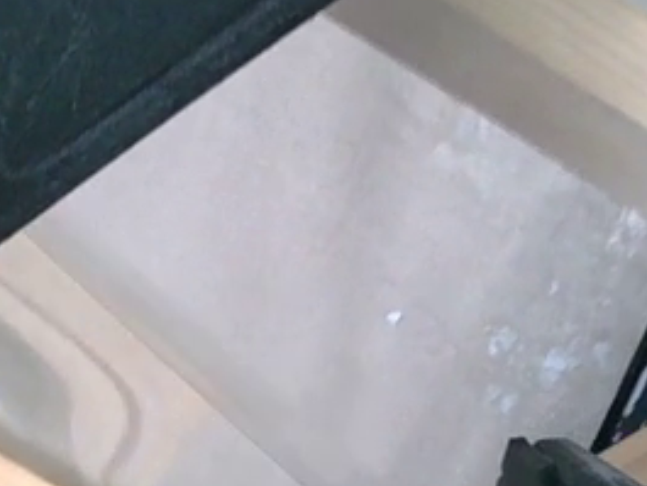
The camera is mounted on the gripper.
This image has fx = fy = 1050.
does the spot at (x=350, y=460) exceed 70 cm in distance from the camera -> No.
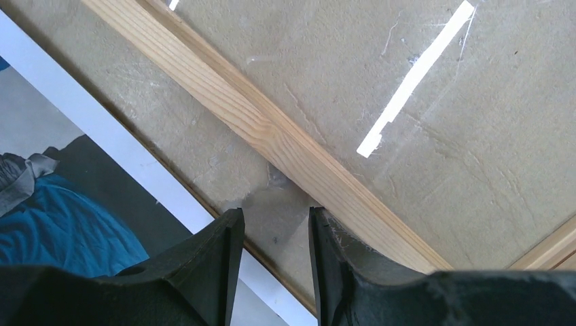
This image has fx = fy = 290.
does the spot at (x=559, y=248) exceed 12 cm in distance from the camera -> Yes.
